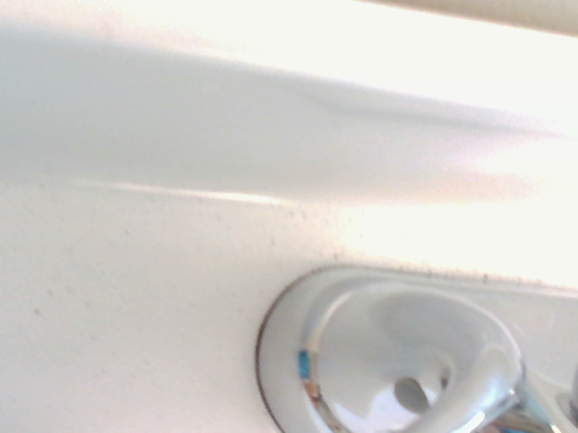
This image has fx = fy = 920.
camera-to-surface at (57, 403) distance = 0.18 m.
lens-to-surface at (25, 253) distance = 0.18 m.
distance from camera to the surface at (63, 423) = 0.18 m.
